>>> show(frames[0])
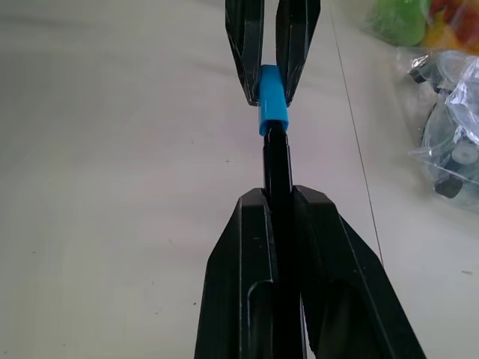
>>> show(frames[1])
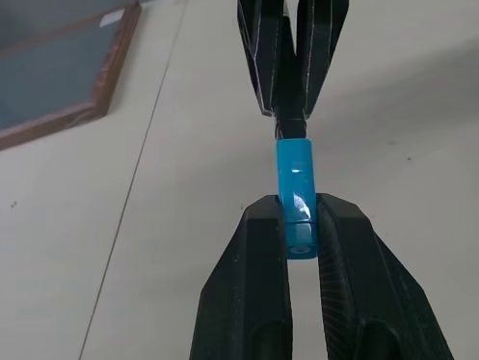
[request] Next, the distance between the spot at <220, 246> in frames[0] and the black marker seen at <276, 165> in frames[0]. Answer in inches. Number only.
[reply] 1.4
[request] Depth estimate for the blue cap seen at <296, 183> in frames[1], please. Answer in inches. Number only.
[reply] 3.9
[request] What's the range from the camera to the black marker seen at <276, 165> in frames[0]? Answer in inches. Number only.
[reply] 3.7
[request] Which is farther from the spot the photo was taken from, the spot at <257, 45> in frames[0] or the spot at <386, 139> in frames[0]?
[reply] spot at <386, 139> in frames[0]
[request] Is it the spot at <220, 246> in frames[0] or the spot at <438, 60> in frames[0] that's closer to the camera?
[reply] spot at <220, 246> in frames[0]
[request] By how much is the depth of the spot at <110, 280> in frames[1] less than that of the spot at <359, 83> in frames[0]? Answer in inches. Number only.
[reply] 4.8
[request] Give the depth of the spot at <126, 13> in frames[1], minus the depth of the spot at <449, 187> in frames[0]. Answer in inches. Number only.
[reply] 10.2
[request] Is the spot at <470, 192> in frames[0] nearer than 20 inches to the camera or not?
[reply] Yes
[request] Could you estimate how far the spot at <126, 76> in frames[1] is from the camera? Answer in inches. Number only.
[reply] 18.1
